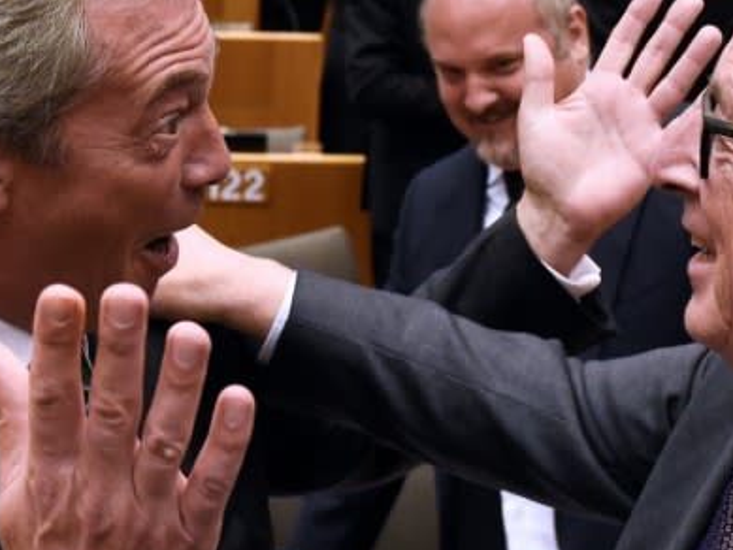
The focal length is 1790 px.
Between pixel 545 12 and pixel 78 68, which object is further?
pixel 545 12

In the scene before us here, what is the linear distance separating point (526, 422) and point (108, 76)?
63 cm

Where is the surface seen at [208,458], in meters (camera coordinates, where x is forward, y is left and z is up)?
(1.09, 0.10, -0.11)

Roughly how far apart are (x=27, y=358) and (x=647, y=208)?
1488 mm

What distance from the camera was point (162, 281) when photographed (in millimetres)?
1755

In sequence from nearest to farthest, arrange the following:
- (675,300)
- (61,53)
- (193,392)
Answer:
(193,392) < (61,53) < (675,300)

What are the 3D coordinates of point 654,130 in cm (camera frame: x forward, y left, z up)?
(197, -32, 16)

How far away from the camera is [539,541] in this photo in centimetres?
275

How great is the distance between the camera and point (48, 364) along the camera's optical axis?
1049 millimetres

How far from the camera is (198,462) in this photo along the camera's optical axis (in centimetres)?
110

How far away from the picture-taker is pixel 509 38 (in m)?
3.01

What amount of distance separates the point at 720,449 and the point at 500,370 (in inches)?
12.3

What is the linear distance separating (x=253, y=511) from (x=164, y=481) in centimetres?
67

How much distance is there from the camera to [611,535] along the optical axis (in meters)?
2.65

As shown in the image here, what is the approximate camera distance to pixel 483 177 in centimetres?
310

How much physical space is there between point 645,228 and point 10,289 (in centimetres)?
149

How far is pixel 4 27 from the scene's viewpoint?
142cm

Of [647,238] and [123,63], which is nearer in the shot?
[123,63]

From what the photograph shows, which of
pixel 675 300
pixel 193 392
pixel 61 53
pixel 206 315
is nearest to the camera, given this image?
pixel 193 392

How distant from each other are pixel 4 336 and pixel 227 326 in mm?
326

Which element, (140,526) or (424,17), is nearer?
(140,526)

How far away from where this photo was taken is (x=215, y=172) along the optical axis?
1.59 metres

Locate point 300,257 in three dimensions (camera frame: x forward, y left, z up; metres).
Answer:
(3.67, 0.14, 0.04)
